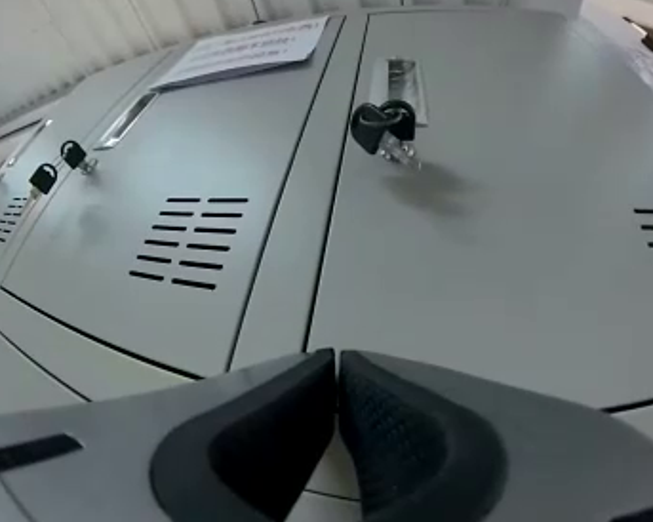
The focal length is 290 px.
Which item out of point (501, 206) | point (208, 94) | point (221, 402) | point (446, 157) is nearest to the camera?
point (221, 402)

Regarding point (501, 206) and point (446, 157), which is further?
point (446, 157)

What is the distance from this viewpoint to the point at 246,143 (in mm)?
194

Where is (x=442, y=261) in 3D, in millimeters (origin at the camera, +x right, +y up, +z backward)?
(53, -1, -128)

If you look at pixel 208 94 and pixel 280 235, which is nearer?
pixel 280 235

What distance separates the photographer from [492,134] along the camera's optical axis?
6.18 inches

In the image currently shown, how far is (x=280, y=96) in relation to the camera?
218 millimetres

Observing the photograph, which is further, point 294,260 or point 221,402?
point 294,260

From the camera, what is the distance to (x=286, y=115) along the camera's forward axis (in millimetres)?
202

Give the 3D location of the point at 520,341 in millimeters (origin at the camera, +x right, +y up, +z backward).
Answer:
(79, -36, -106)

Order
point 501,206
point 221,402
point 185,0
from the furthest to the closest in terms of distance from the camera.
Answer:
point 185,0 → point 501,206 → point 221,402

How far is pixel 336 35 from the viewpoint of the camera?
0.872 feet

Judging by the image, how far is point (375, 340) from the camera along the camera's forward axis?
119 mm

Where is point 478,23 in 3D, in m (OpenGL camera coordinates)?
(0.177, 0.264, -0.236)

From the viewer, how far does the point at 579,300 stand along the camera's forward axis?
0.346 feet

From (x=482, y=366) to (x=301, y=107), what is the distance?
0.21 m

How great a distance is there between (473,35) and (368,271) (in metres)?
0.29

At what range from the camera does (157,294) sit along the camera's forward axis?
0.15 metres

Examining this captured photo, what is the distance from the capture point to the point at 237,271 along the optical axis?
0.15 meters

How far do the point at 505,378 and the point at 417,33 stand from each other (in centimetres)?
32.1

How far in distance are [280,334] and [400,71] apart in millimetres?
222

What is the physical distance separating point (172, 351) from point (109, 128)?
0.954 feet

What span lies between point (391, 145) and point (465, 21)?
26.3cm
